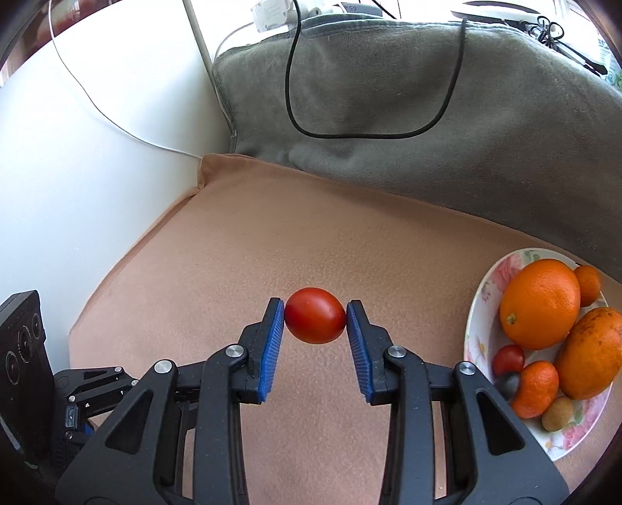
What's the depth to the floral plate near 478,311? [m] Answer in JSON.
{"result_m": 0.129}
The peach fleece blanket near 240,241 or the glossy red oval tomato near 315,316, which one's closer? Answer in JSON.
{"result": "glossy red oval tomato"}
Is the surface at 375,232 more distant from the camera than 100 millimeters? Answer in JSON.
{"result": true}
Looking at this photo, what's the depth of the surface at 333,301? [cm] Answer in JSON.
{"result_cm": 11.7}
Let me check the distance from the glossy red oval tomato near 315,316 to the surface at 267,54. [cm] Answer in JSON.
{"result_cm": 28.3}
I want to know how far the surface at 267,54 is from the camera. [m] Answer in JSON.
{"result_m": 0.212}
